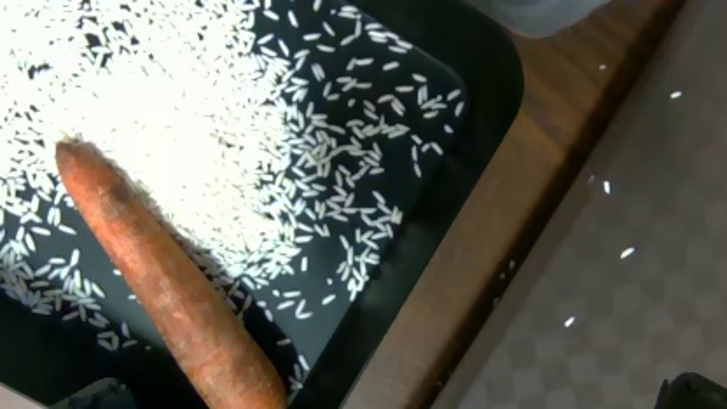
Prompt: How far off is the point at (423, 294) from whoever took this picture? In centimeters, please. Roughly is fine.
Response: The camera is 24 cm from the point at (423, 294).

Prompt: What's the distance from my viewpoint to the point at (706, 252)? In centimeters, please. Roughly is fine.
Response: About 24 cm from the camera.

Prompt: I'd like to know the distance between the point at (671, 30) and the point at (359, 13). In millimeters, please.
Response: That's roughly 137 mm.

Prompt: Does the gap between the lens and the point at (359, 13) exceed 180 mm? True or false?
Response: True

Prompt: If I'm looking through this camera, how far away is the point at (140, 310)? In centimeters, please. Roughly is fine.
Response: About 22 cm from the camera.

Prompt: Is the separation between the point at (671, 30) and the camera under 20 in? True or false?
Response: True

